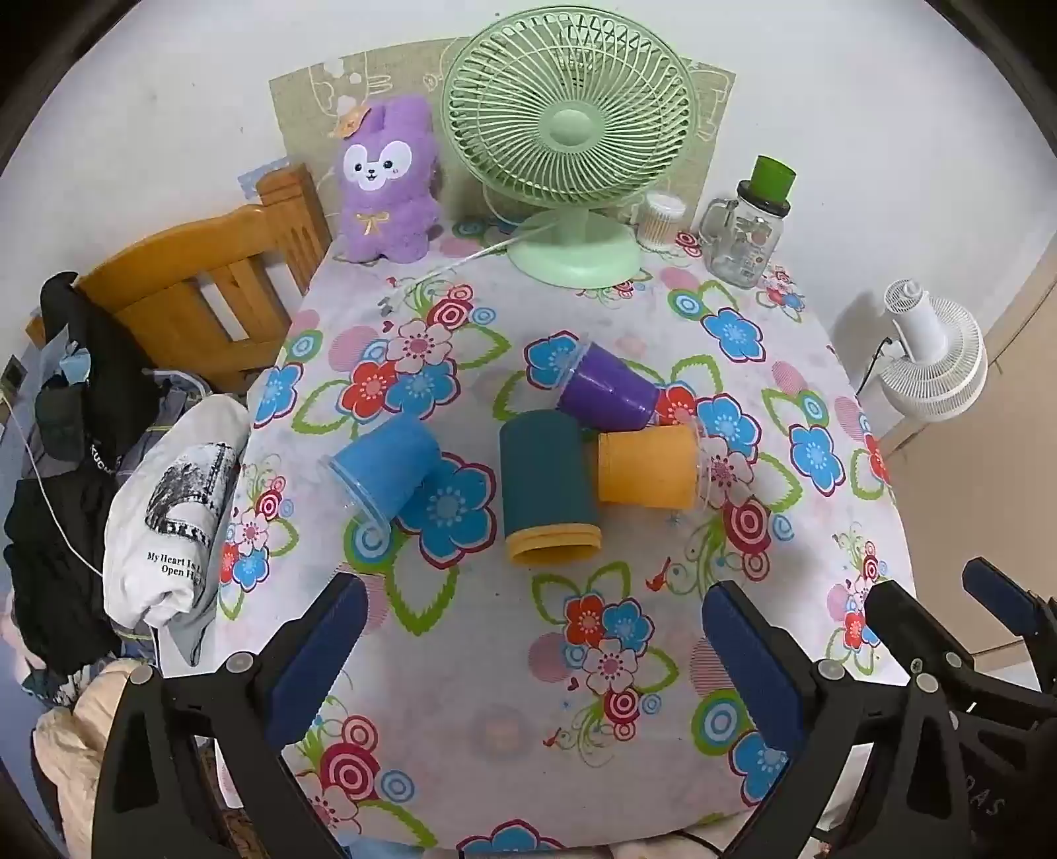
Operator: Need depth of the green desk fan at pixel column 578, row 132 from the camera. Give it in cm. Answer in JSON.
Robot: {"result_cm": 24.3}
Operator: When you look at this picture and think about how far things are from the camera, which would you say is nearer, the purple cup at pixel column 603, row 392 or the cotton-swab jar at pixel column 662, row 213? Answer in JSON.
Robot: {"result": "purple cup"}
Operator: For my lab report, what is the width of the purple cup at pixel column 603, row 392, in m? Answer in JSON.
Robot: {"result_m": 0.076}
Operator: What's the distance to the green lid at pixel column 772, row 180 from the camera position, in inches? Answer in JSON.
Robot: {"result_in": 13.1}
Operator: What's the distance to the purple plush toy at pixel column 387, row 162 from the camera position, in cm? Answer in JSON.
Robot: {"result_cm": 35.9}
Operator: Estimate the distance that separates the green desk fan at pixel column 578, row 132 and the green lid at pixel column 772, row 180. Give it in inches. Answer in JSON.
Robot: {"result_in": 10.8}
